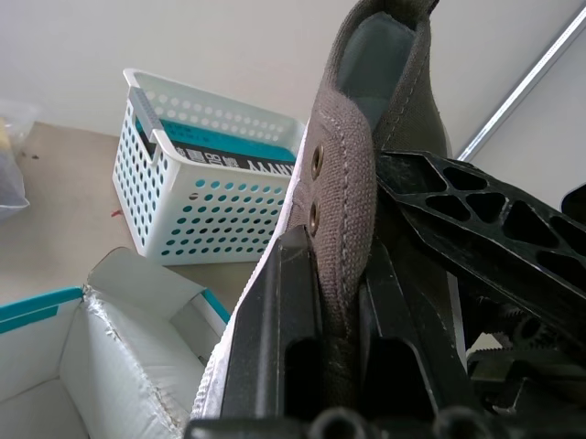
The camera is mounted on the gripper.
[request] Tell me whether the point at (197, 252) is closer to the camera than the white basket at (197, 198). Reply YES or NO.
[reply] NO
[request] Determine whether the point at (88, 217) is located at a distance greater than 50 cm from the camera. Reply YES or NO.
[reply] NO
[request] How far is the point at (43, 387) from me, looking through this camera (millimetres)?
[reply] 235
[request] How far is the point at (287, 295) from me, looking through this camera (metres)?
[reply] 0.061
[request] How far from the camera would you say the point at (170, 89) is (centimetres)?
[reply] 40.3
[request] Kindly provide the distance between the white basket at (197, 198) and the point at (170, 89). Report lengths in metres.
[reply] 0.156
